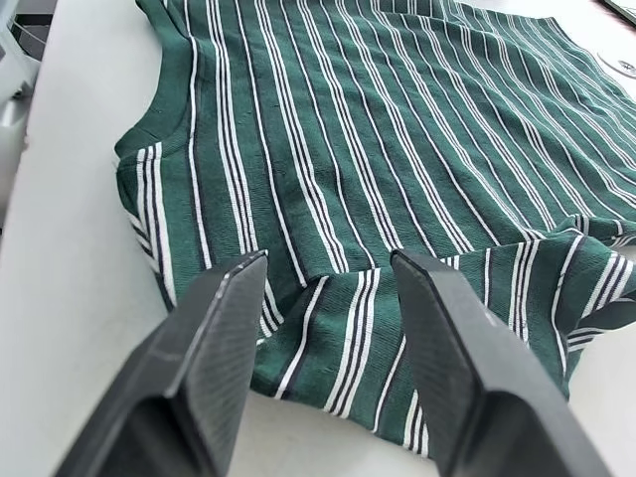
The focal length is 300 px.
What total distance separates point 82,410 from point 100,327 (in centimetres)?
3.1

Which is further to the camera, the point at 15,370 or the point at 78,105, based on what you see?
the point at 78,105

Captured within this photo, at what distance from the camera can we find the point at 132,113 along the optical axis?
0.177 meters

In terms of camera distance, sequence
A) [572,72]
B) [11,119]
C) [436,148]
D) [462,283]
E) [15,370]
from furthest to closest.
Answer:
[572,72] → [436,148] → [11,119] → [15,370] → [462,283]

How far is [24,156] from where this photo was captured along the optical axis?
15.3 centimetres

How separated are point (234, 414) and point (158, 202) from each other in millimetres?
116

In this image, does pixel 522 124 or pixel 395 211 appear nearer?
pixel 395 211

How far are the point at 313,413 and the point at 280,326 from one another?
0.125 ft

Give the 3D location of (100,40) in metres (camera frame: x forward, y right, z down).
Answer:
(0.200, -0.148, -0.142)

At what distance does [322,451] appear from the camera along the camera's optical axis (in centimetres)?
12.1

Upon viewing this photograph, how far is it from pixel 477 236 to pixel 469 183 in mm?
40

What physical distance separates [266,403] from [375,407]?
44mm

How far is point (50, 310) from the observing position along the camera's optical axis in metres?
0.126

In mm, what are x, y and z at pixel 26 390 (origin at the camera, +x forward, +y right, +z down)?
(112, -112, 52)

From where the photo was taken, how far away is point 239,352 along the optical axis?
2.92 inches

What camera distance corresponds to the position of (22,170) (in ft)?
0.490

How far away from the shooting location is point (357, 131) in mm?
206

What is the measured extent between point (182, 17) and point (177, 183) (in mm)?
156

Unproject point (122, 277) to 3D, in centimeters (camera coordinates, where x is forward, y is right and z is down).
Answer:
(13.6, -8.9, 1.2)

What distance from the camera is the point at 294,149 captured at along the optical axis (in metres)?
0.183

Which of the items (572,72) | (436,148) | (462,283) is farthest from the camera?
(572,72)

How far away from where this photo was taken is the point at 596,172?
23.1 centimetres
